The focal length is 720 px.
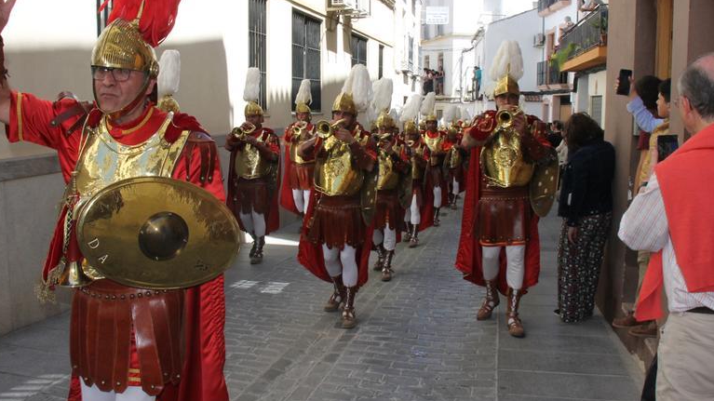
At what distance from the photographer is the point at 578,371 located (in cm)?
515

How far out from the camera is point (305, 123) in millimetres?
10060

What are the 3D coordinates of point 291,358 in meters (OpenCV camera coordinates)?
(-0.50, 1.21, 5.52)

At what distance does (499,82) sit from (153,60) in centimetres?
389

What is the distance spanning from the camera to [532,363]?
17.5ft

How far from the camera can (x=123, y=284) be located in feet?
8.46

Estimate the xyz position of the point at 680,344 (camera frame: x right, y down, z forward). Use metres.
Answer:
(1.14, 0.51, 2.55)

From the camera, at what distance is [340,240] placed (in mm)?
6380

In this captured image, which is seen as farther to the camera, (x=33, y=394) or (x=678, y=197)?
(x=33, y=394)

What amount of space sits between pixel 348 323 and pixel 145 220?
397 cm

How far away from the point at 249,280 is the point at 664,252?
6.10 meters

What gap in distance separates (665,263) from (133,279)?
76.1 inches

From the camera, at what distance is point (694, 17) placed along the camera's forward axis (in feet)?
14.4

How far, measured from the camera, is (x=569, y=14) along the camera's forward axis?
23925mm

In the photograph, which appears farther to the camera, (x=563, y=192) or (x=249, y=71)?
(x=249, y=71)

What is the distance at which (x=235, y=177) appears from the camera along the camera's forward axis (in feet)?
31.0

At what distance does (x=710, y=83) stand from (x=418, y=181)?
28.1ft

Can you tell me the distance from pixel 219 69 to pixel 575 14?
1520 centimetres

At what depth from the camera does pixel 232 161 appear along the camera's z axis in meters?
9.49

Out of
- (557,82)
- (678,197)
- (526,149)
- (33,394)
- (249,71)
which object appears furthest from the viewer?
(557,82)

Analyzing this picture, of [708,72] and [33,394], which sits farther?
[33,394]

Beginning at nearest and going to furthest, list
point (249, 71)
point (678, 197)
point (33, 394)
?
1. point (678, 197)
2. point (33, 394)
3. point (249, 71)

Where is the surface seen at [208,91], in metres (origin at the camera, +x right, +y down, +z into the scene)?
(-2.09, -1.54, 10.18)
